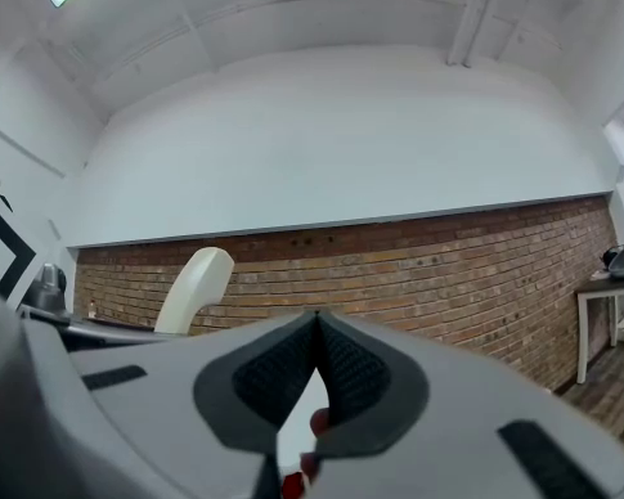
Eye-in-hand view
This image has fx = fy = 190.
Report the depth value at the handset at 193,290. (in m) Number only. 0.152
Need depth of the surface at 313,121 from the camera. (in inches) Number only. 40.8
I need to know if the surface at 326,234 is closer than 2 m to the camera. Yep.
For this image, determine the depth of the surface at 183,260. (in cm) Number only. 111.5
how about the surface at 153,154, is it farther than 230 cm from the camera Nope.
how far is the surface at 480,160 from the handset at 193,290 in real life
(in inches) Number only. 56.1
